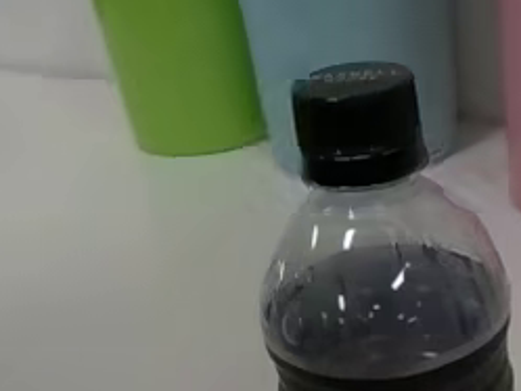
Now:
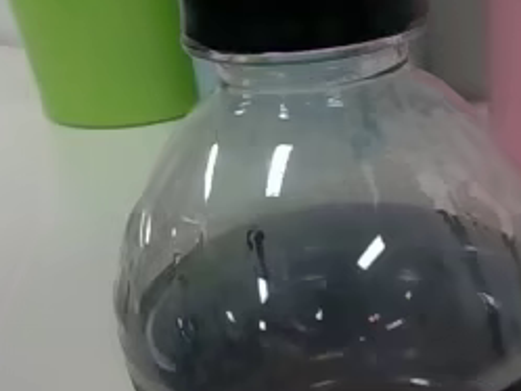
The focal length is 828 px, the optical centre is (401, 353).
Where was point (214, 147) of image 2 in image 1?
[315, 228]
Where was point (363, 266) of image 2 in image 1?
[394, 288]
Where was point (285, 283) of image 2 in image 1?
[353, 298]
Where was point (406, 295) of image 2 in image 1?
[418, 304]
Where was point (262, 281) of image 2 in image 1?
[341, 297]
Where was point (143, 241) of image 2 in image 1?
[280, 278]
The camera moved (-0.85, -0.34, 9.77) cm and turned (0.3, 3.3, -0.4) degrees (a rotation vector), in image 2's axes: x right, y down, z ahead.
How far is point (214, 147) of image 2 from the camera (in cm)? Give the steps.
Match in image 1: (315, 228)
Lens distortion: small
With the camera's turn undone = (315, 228) rotated by (-0.3, -3.3, 0.4) degrees = (267, 231)
Disparity in y = 231 - 147 = 84 px
Pixels from centre = 231 - 353 = -122 px
Depth = (focal length * move down - pixels from centre * move ahead) / disparity = (828 * (-0.34) - (-122) * 9.77) / 84 = (-281.52 - (-1191.94)) / 84 = 910.42 / 84 = 10.8 cm
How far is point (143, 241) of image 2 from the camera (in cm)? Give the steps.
Match in image 1: (280, 278)
Lens distortion: small
With the camera's turn undone = (280, 278) rotated by (-0.3, -3.3, 0.4) degrees = (231, 281)
Disparity in x = 231 - 143 = 88 px
Pixels from centre = 231 - 401 = -170 px
Depth = (focal length * move right - pixels from centre * move ahead) / disparity = (828 * (-0.85) - (-170) * 9.77) / 88 = (-703.8 - (-1660.9)) / 88 = 957.1 / 88 = 10.9 cm
